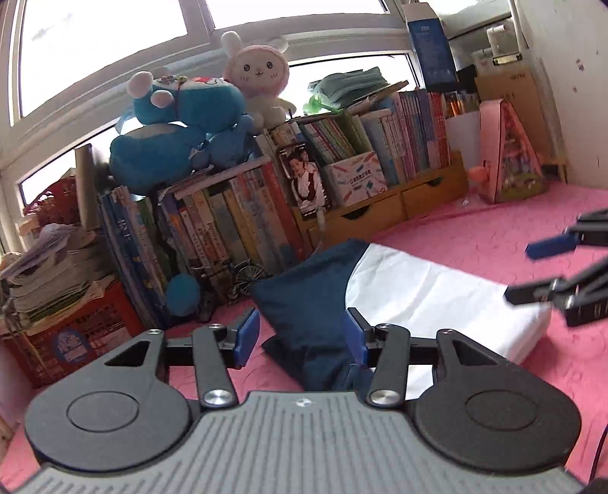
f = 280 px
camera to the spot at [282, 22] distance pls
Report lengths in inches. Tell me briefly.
In this image, the depth of the spot at [282, 22] is roughly 23.8 in.

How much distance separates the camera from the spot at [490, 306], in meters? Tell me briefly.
The depth of the spot at [490, 306] is 0.213 m.

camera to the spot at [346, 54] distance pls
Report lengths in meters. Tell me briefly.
The camera sees the spot at [346, 54] at a depth of 0.708 m.

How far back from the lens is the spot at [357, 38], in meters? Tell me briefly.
The camera is separated from the spot at [357, 38] by 0.698 m.

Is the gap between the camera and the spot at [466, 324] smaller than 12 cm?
no

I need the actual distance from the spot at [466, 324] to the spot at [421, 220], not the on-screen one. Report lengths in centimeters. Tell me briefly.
The spot at [466, 324] and the spot at [421, 220] are 42.3 cm apart.

